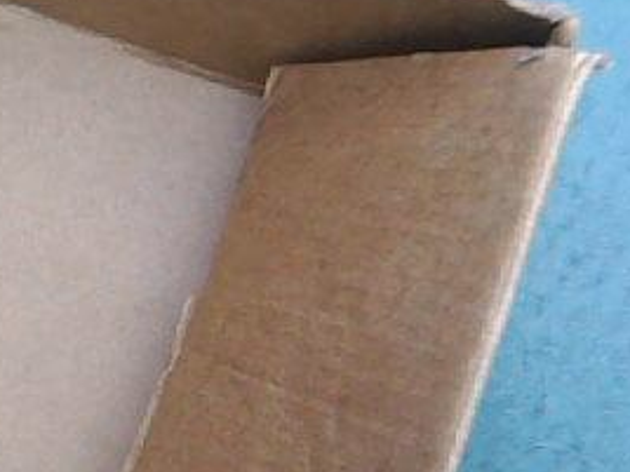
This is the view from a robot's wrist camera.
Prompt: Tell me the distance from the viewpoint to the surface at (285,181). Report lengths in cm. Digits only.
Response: 27.0

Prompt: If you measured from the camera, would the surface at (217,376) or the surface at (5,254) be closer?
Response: surface at (217,376)

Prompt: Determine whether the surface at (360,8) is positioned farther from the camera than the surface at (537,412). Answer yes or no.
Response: no

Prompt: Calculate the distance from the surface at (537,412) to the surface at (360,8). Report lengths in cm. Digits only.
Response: 12.5

